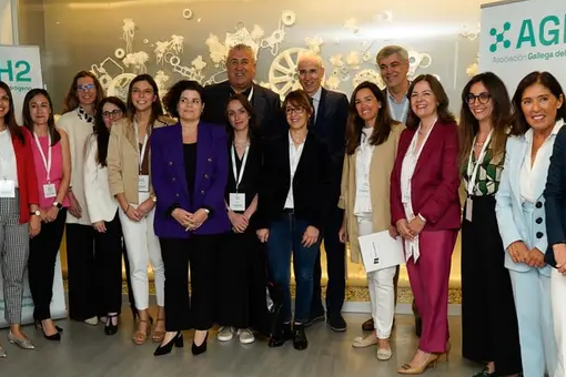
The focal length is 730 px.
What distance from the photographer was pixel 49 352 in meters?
4.74

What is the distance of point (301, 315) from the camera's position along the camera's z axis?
4.88 m

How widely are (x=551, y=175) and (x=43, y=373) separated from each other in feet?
10.1

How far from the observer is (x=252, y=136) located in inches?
184

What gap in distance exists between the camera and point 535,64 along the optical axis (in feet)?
14.2

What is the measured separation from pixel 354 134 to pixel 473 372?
63.0 inches

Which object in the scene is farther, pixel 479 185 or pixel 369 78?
pixel 369 78

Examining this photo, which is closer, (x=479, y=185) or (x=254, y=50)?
(x=479, y=185)

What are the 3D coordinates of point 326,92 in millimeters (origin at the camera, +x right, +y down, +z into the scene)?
(295, -654, 5012)

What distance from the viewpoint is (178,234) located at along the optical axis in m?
4.56

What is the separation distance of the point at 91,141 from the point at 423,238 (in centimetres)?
232

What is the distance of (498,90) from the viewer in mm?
3887

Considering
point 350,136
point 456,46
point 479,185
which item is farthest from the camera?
point 456,46

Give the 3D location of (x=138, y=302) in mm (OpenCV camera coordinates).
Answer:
(-1010, 794, 4986)

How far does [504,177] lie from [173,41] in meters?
3.62

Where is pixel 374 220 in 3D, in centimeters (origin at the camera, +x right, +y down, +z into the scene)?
(56, 20, 452)

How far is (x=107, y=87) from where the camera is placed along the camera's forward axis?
6471 mm

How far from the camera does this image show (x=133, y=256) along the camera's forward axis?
16.0 feet

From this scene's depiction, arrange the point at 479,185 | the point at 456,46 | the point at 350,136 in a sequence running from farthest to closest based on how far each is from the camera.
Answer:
the point at 456,46
the point at 350,136
the point at 479,185

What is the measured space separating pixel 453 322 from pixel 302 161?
6.34 ft

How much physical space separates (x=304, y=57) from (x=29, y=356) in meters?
2.71

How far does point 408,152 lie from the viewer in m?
4.28

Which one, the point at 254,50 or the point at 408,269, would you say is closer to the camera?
the point at 408,269
